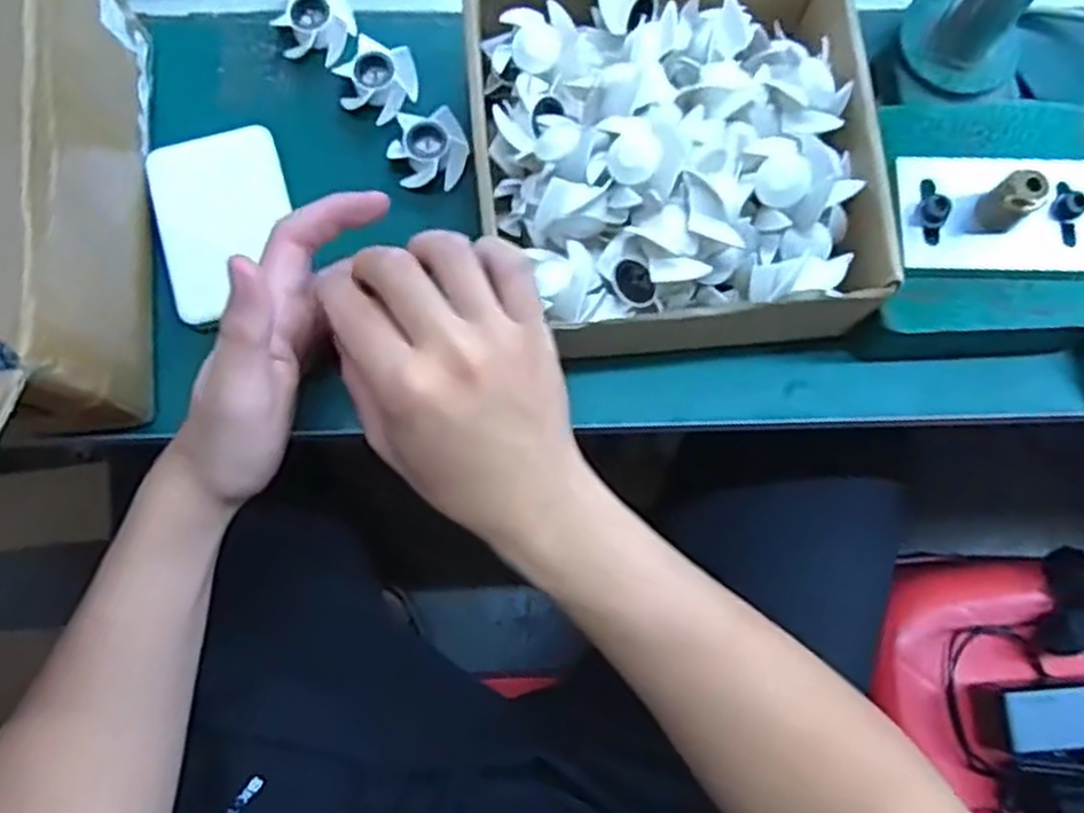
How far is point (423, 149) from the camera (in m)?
0.440
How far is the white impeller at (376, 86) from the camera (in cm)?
45.1
